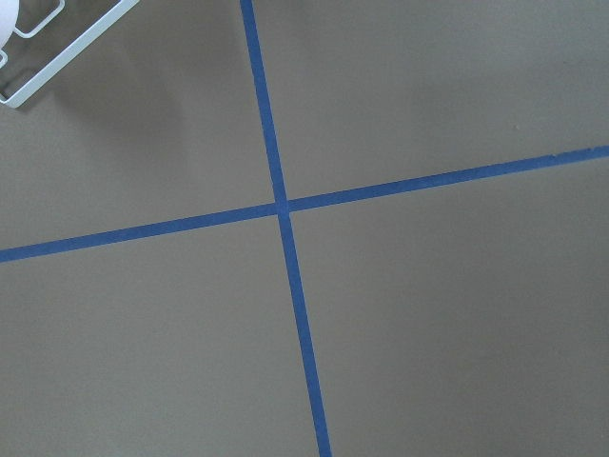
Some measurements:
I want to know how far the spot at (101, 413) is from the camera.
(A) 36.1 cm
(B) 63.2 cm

(A)

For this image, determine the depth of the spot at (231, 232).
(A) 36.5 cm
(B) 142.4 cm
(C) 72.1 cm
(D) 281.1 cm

(A)

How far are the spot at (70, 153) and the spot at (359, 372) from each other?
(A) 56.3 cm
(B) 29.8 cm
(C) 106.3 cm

(B)

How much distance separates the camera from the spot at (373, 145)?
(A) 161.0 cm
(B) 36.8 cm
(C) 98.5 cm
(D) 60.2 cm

(B)

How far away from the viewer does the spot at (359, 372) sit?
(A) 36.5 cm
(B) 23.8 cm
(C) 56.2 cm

(A)

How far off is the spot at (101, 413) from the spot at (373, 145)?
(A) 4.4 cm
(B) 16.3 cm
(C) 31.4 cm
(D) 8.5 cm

(C)

